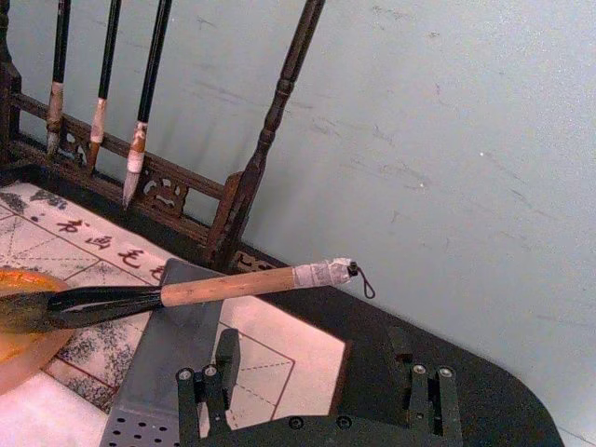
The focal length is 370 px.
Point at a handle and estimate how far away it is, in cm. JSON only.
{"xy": [328, 272], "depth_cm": 20.4}
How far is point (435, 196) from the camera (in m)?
0.381
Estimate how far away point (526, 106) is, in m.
0.330
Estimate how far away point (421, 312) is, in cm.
43.2
